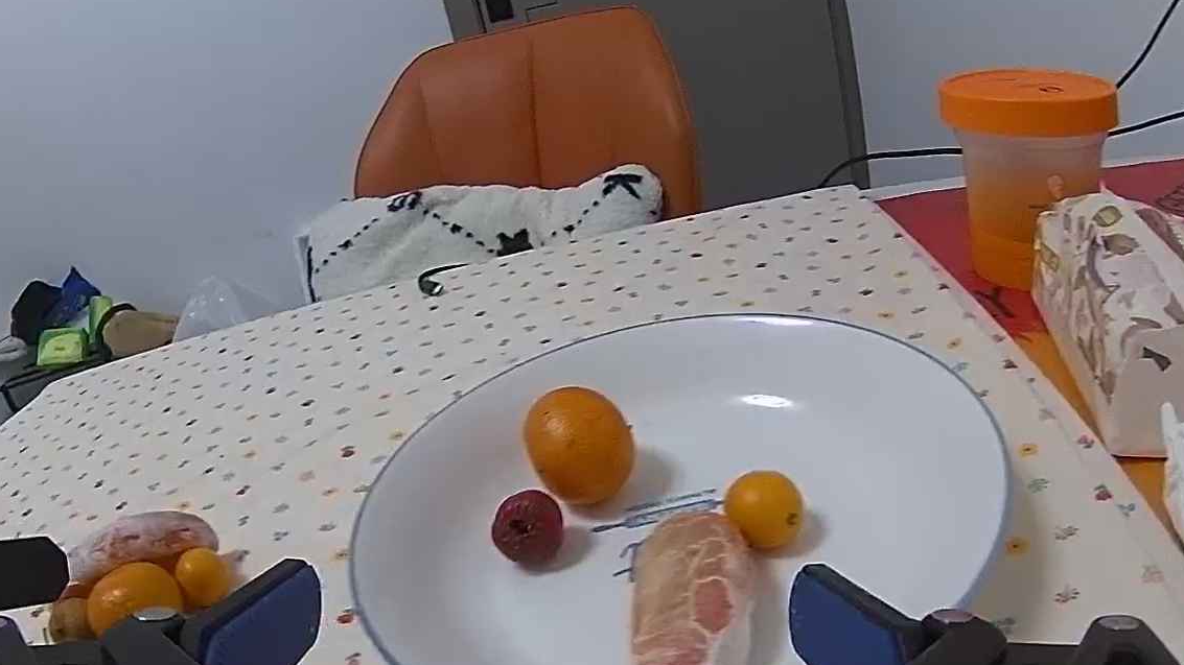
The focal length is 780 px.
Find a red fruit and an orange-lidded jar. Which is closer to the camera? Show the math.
Red fruit: at (527, 525), depth ~ 25.5 cm
Orange-lidded jar: at (1024, 169), depth ~ 32.7 cm
Depths: 25.5 < 32.7
Answer: red fruit
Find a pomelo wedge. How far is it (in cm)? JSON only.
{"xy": [693, 622], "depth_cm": 19.6}
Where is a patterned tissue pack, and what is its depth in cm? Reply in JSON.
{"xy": [1156, 313], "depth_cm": 21.2}
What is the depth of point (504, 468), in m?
0.30
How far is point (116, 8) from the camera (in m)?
1.52
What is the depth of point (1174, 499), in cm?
18.6
